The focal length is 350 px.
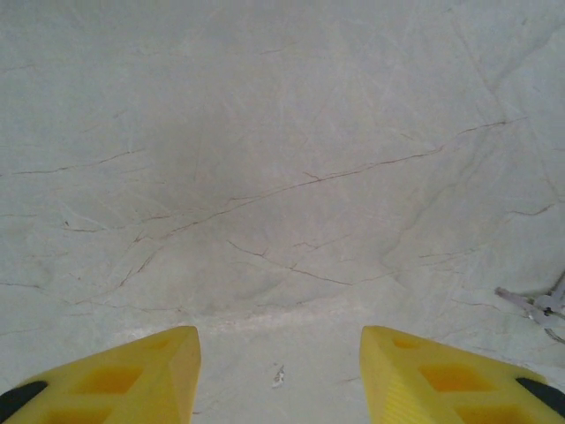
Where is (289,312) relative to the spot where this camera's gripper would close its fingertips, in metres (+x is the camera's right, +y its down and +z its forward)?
(0.004, 0.009, 0.061)

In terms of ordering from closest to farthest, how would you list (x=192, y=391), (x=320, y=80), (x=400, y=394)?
(x=400, y=394) < (x=192, y=391) < (x=320, y=80)

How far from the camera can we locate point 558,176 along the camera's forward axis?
0.581ft

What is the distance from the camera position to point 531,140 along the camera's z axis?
0.169 m

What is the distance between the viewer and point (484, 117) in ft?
0.526

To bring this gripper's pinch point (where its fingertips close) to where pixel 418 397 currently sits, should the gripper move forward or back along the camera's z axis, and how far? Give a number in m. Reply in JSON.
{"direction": "back", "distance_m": 0.034}

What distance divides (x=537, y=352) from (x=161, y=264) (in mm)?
212

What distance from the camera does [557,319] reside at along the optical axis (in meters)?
0.195

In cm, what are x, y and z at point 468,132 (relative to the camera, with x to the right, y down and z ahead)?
(8.9, -3.7, 16.0)

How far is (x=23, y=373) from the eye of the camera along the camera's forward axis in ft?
0.430

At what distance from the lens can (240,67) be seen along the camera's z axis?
0.131 meters

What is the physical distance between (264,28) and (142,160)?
0.067m

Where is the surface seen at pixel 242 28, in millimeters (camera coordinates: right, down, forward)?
(-13, -69, 128)

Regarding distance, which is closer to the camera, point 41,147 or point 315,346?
point 41,147

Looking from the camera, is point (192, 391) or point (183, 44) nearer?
point (192, 391)

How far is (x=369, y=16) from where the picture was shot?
13.9 cm

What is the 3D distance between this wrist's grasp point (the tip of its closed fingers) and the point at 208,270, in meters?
0.058

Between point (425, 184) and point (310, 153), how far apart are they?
0.058m

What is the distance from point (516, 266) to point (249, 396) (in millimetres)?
152

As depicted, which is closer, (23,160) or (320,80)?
(23,160)

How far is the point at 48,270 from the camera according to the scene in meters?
0.127

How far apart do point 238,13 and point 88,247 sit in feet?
0.339

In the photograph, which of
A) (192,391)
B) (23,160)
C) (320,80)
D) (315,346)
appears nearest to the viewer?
(192,391)

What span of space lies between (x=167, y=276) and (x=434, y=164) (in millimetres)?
127

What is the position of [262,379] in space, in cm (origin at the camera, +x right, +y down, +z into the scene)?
(-0.7, 7.5, 15.6)

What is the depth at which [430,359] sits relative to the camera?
0.070 meters

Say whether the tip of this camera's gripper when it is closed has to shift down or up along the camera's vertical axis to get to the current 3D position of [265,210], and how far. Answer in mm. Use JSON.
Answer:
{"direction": "up", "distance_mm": 36}
